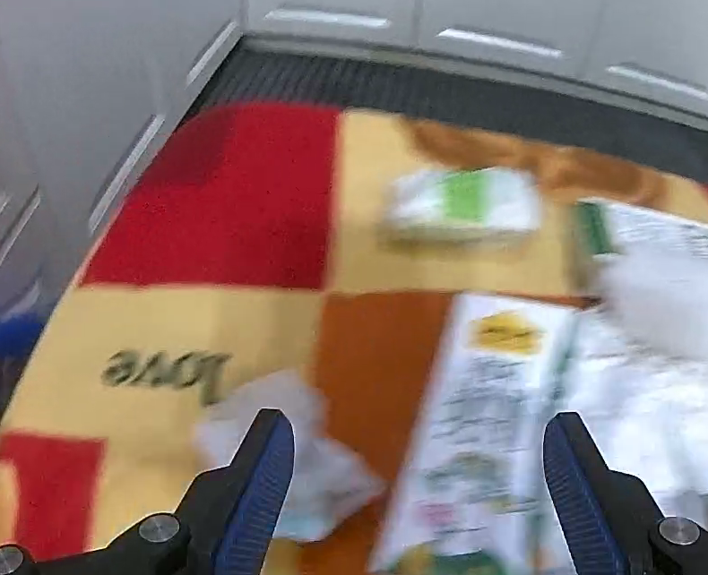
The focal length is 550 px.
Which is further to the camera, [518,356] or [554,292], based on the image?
[554,292]

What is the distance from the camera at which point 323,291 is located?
10.41 inches

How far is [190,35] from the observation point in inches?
41.12

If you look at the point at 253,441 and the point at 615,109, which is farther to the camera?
the point at 615,109

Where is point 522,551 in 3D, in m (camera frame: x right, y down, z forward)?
(0.050, 0.081, 0.149)

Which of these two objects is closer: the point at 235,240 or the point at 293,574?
the point at 293,574

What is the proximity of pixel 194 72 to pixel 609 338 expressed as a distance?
3.750 ft

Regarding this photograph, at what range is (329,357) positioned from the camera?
0.242 m

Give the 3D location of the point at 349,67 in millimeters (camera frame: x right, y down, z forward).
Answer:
(-23, -581, 1384)

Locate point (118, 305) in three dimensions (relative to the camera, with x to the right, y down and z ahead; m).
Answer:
(-0.115, 0.009, 0.253)

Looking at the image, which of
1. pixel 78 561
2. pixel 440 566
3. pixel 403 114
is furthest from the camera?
pixel 403 114

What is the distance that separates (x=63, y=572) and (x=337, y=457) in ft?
0.437

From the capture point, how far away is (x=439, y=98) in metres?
1.315

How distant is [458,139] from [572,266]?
0.389 feet

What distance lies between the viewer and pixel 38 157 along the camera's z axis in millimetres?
629

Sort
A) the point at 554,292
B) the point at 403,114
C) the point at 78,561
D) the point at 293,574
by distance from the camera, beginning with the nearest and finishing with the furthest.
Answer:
the point at 78,561, the point at 293,574, the point at 554,292, the point at 403,114

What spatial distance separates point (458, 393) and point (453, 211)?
111 mm

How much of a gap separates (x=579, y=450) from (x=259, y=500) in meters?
0.061

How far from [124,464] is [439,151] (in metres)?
0.252

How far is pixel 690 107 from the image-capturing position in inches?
51.31

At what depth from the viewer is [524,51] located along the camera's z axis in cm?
130.4

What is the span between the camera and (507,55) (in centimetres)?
132.0

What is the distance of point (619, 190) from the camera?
0.325 meters
